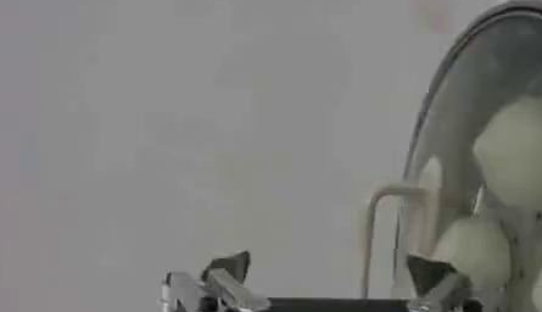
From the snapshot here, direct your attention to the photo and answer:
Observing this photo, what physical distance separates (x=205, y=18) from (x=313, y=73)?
0.557 feet

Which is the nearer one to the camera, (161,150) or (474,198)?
(474,198)

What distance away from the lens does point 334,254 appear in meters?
0.568

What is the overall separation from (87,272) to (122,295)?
0.190ft

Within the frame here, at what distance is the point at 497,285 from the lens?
28.9cm

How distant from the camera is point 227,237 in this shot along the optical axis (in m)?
0.576

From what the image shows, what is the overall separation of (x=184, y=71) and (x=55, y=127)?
7.59 inches

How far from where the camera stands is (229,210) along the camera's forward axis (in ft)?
1.890

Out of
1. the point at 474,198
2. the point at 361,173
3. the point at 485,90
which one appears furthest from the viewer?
the point at 361,173

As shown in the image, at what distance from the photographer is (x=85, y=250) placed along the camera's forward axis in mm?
580

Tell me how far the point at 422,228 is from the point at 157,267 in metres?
0.391

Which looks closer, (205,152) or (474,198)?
(474,198)

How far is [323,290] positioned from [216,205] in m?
0.195

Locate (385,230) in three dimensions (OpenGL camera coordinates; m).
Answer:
(0.167, -0.109, -0.569)

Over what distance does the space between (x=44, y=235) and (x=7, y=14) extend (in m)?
0.307

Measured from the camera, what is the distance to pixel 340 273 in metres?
0.567

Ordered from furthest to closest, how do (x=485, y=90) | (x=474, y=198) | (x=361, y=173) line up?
(x=361, y=173)
(x=474, y=198)
(x=485, y=90)

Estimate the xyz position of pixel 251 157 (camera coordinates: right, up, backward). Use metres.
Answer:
(-0.026, -0.003, -0.576)

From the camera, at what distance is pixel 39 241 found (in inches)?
22.92

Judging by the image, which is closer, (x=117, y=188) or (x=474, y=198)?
(x=474, y=198)

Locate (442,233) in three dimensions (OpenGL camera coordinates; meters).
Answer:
(0.152, -0.068, -0.341)

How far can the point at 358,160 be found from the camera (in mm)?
569

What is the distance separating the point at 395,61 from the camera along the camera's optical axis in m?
0.562
